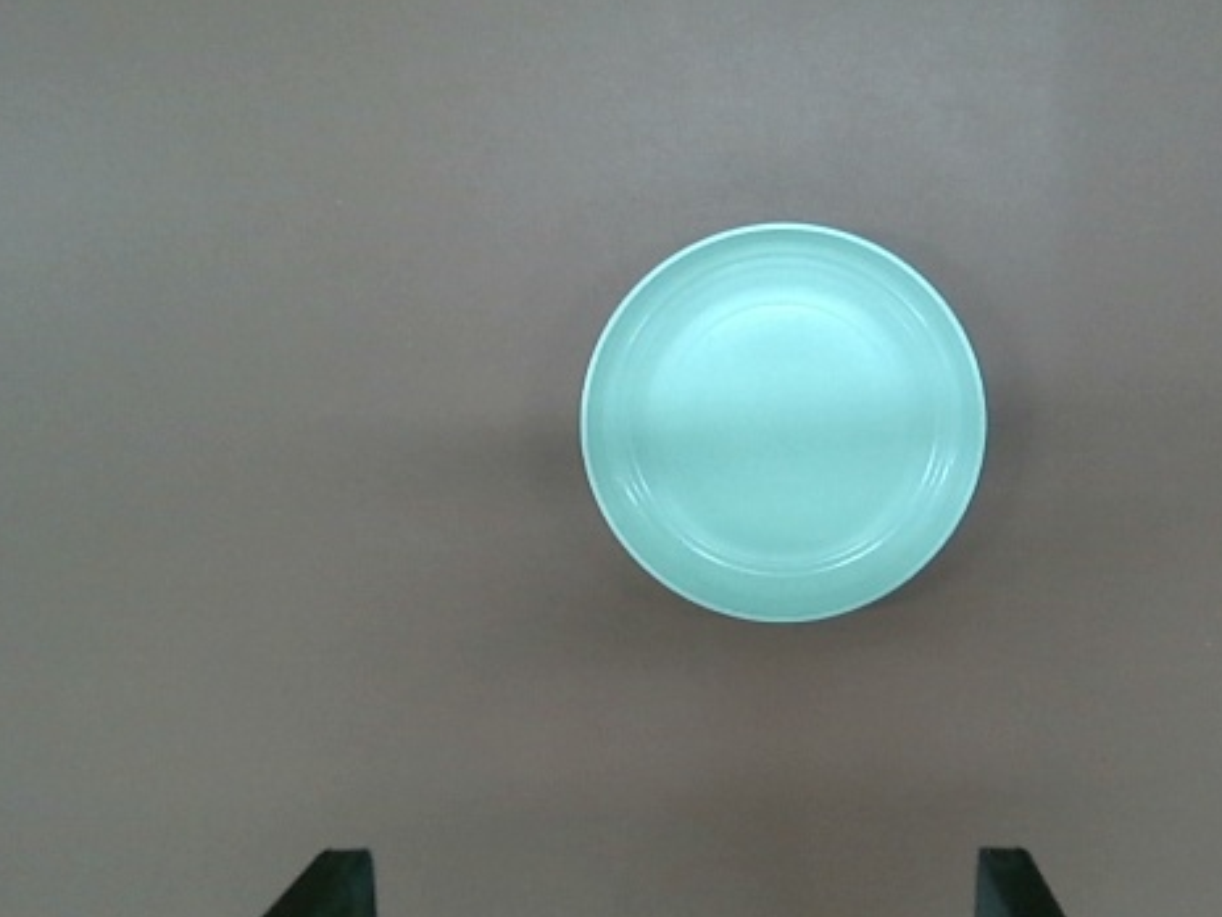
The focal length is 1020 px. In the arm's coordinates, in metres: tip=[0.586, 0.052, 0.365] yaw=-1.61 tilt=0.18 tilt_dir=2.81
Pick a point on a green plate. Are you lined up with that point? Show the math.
Green plate: pixel (788, 425)
Spot straight below the gripper: (758, 423)
Gap right in the picture: about 0.015 m
Gap up in the picture: about -0.001 m
Picture right, in the arm's axes = (cos(yaw), sin(yaw)) = (cos(-1.61), sin(-1.61)) = (-0.039, -0.999)
Picture up, in the arm's axes = (-sin(yaw), cos(yaw)) = (0.999, -0.039)
Move = gap right * picture right + gap up * picture up = 0.015 * (-0.039, -0.999) + (-0.001) * (0.999, -0.039) = (-0.002, -0.015) m
New position = tip + move = (0.586, 0.052) + (-0.002, -0.015) = (0.584, 0.037) m
Distance to move = sqrt((-0.002)^2 + (-0.015)^2) = 0.015 m
Lined up (within 0.02 m)? 0.015 < 0.02, so yes
